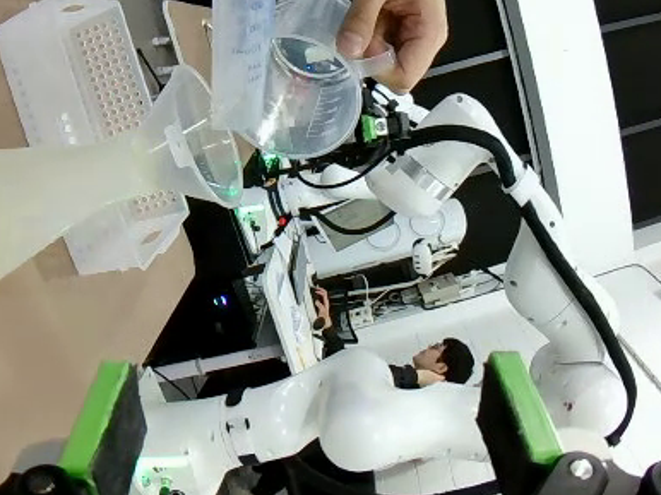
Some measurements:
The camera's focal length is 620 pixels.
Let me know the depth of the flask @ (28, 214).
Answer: 0.39 m
